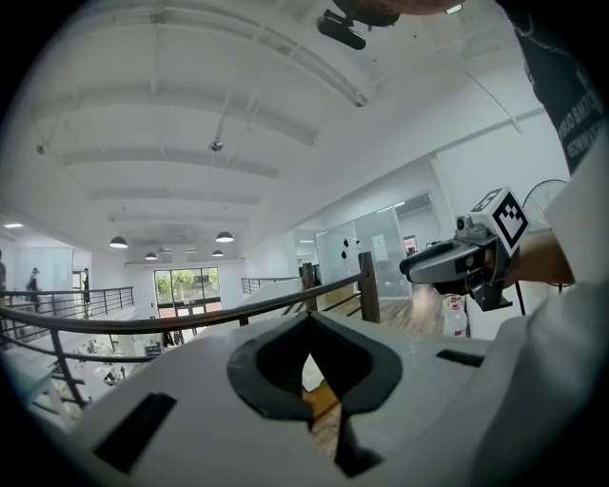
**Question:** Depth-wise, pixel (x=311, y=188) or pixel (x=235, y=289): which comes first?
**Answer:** Pixel (x=311, y=188).

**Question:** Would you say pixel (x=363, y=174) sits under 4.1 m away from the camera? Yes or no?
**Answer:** Yes.

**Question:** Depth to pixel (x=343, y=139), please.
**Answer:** 2.14 m.

